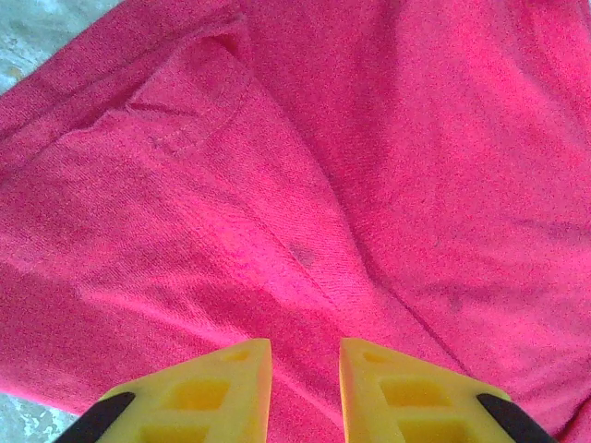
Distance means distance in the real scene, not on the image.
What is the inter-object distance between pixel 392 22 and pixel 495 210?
122 mm

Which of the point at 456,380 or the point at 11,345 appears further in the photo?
the point at 11,345

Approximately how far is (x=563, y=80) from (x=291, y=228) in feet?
0.59

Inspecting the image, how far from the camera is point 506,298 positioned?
0.24 meters

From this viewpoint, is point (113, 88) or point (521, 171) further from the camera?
point (521, 171)

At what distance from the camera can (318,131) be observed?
15.0cm

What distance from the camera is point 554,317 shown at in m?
0.27

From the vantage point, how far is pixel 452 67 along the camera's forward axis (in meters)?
0.17

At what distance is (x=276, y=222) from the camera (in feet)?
0.48

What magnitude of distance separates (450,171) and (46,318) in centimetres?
18.8

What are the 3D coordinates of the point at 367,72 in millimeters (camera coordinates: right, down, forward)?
(29, -63, 152)

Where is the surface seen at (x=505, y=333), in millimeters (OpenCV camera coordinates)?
(142, 77, 248)

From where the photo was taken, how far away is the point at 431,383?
68 millimetres

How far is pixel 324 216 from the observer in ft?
0.47

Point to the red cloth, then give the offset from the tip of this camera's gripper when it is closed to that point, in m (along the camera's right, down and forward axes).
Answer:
[305,185], offset (0.001, -0.050, 0.052)

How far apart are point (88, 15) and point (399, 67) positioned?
0.390 feet

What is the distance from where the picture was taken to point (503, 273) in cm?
22.8

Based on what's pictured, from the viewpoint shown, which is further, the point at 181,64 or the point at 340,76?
the point at 340,76
